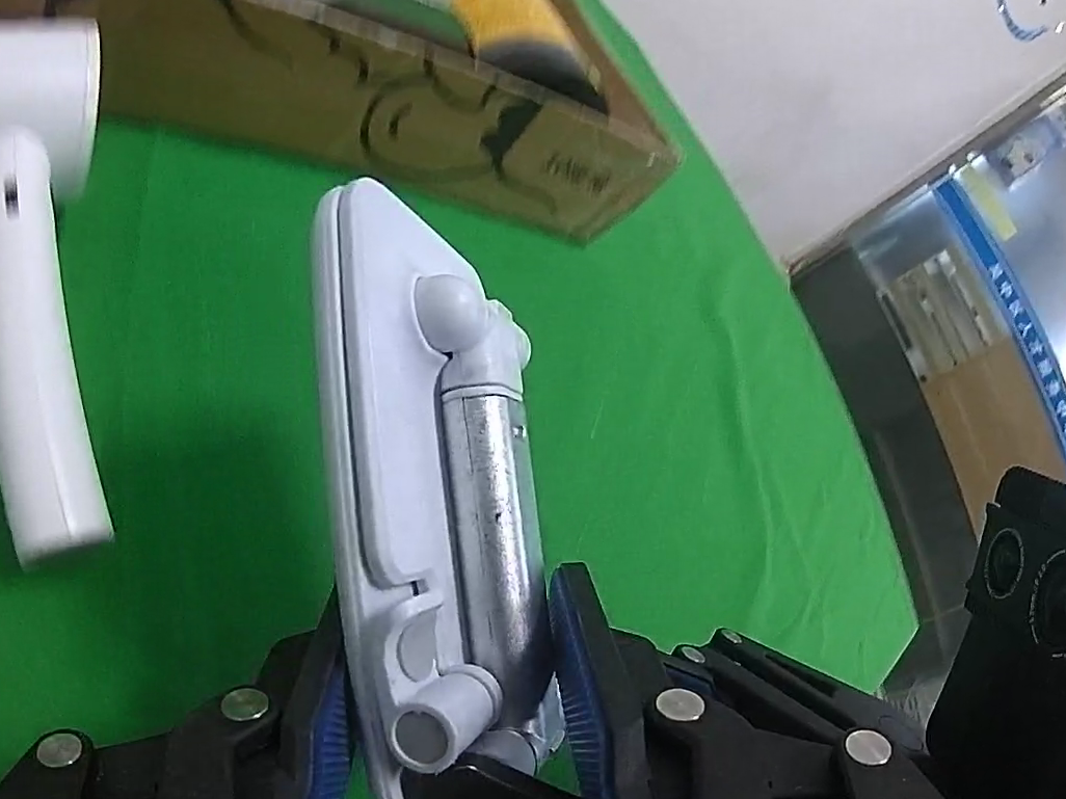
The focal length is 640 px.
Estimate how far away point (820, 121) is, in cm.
159.5
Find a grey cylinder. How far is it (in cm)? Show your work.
Position in the image: (486, 442)
Edges: (480, 390), (517, 728)
Span in the image = √((517 − 480)² + (728 − 390)²) = 340 px
Actual span ≈ 5.8 cm
Depth = focal length × actual span / span in the image = 640 × 5.8 / 340 = 10.9 cm
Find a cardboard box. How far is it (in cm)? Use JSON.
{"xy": [261, 67], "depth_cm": 19.6}
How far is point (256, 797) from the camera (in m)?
0.063
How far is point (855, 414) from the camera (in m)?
2.343
